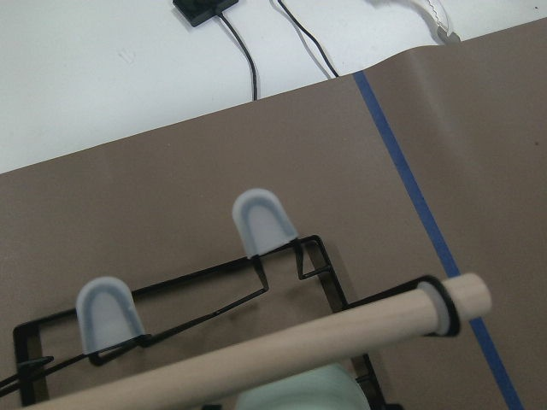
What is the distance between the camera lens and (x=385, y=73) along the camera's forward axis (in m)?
0.358

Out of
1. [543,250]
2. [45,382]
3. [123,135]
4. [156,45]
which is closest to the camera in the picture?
[45,382]

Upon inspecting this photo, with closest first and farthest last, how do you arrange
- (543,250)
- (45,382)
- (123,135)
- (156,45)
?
1. (45,382)
2. (543,250)
3. (123,135)
4. (156,45)

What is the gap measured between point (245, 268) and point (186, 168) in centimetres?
9.9

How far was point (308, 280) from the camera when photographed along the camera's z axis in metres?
0.303

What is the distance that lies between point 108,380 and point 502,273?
0.995 ft

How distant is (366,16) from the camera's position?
512 millimetres

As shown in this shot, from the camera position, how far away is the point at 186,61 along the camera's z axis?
19.19 inches

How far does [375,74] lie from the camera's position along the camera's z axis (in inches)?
14.12

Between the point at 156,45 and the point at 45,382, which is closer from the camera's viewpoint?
the point at 45,382

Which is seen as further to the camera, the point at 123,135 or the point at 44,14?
the point at 44,14

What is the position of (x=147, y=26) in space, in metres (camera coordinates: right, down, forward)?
(-0.160, -0.229, 0.503)

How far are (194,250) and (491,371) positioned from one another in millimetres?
237

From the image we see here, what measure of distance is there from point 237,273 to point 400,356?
0.440ft

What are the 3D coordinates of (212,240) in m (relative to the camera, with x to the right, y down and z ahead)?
(-0.048, 0.027, 0.315)

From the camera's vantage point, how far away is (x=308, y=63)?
0.489 metres

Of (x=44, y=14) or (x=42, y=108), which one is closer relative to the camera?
(x=42, y=108)

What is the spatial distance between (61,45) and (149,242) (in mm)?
335

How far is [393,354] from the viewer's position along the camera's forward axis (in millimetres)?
289

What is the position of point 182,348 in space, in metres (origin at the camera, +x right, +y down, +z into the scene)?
(-0.066, 0.103, 0.288)

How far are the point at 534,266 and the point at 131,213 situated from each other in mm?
322

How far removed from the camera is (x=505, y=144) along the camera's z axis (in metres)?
0.341

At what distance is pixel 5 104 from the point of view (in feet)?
1.530
